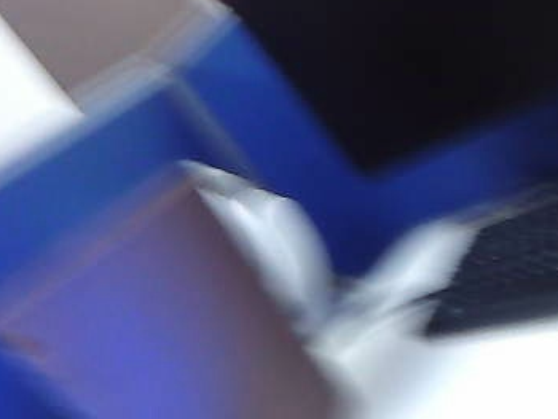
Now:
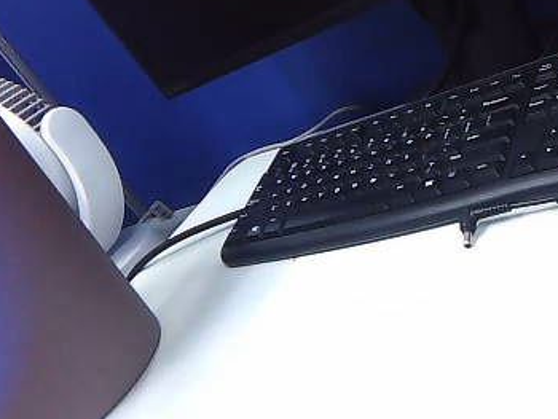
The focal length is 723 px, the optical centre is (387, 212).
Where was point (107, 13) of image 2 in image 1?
[324, 113]
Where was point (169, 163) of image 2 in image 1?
[372, 243]
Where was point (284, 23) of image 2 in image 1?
[485, 112]
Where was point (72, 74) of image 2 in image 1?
[288, 165]
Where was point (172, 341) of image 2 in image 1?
out of view
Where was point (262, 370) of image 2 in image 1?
out of view
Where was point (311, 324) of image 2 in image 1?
[522, 411]
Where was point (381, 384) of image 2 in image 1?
out of view
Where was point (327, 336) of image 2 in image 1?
out of view
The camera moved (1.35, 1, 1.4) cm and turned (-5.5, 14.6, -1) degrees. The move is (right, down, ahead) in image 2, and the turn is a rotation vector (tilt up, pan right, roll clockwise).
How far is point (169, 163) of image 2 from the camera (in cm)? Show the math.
In image 1: (372, 243)
Lens distortion: small
Without the rotation = (372, 243) rotated by (5.5, -14.6, 1) degrees = (182, 171)
Shift in x = 182 - 169 = 13 px
Pixels from centre = 182 - 387 = -205 px
Depth = (focal length * move right - pixels from centre * move ahead) / shift = (723 * 1.35 - (-205) * 1.4) / 13 = (976.05 - (-287)) / 13 = 1263.05 / 13 = 97.2 cm
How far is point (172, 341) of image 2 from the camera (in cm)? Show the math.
In image 1: out of view, so can't triangulate
Depth by eye: about 59.3 cm
